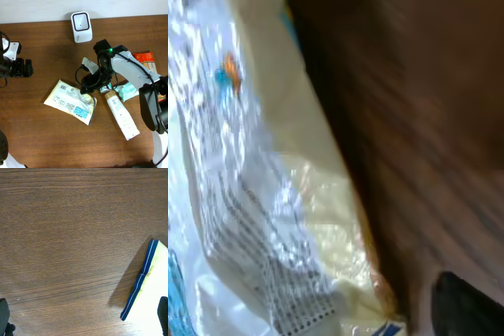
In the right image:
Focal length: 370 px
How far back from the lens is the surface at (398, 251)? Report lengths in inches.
5.6in
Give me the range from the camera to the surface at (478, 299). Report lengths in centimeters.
8.1cm
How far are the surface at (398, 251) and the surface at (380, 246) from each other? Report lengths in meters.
0.007m
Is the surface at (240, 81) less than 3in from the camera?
no
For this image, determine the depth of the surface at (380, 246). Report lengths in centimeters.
14.5cm
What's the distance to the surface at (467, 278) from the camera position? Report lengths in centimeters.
13.2cm
